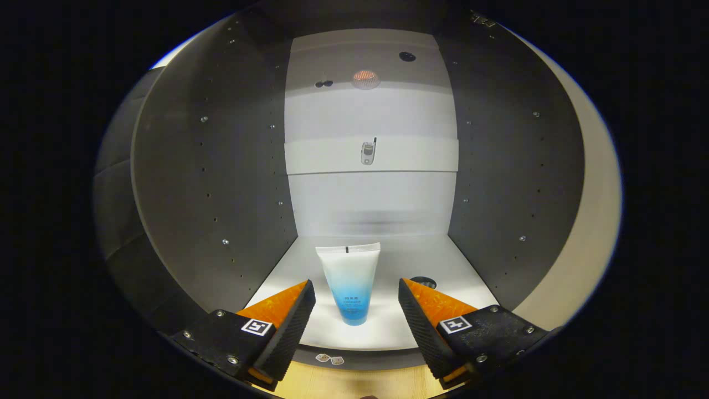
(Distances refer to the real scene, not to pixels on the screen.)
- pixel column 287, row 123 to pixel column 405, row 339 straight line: 6 in
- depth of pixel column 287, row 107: 4 in
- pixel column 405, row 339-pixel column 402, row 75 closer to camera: pixel column 405, row 339
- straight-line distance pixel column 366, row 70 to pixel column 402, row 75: 1 in
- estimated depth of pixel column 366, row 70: 3 in
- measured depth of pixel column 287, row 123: 4 in
